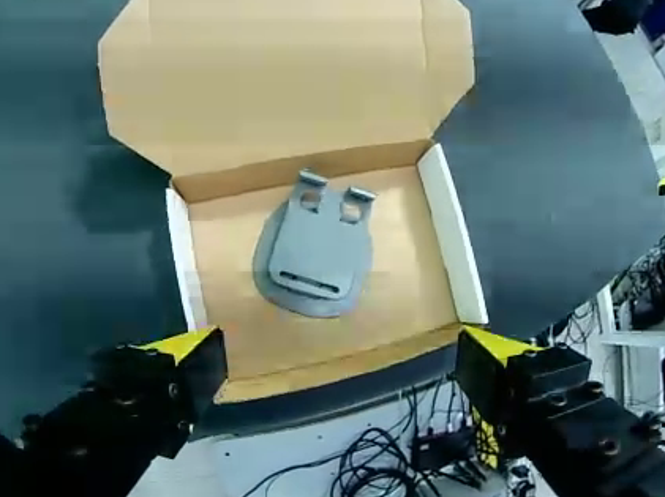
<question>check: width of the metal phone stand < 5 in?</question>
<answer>Yes</answer>
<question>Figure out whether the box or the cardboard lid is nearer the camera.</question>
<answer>The cardboard lid</answer>
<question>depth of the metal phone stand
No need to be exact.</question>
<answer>9 in</answer>
